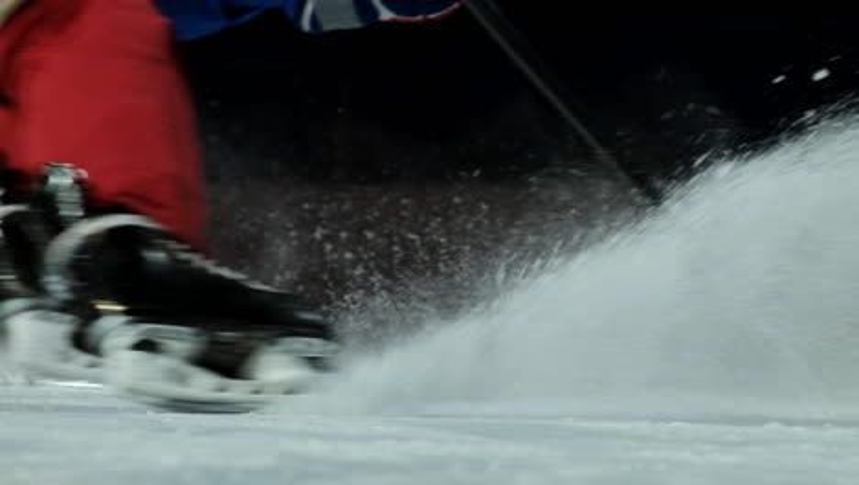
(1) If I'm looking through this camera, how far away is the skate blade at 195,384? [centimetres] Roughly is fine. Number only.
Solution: 161
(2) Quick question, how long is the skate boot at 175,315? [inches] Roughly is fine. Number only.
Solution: 14
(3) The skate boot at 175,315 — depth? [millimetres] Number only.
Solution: 1682
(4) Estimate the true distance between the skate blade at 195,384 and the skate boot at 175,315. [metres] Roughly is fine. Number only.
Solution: 0.11
